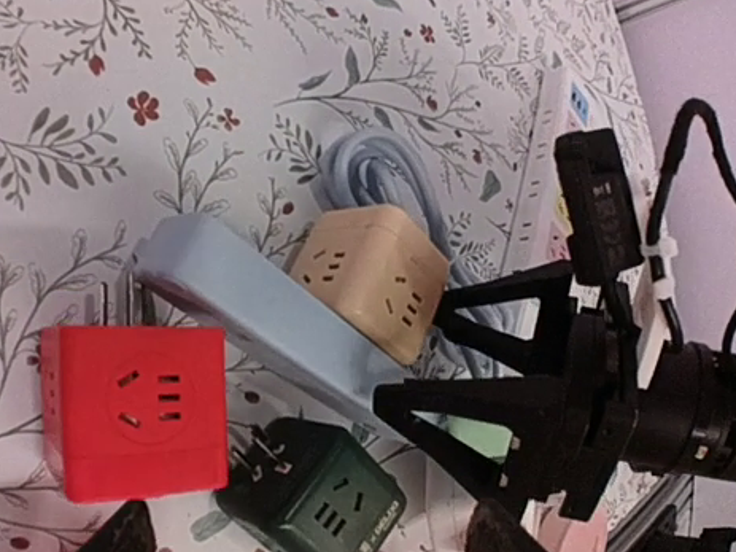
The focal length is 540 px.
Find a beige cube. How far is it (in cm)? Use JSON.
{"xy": [366, 260], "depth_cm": 23.2}
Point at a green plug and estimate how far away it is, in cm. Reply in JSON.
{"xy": [309, 490], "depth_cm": 20.2}
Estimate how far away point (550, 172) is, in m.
0.399
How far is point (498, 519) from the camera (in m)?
0.081
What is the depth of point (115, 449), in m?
0.159
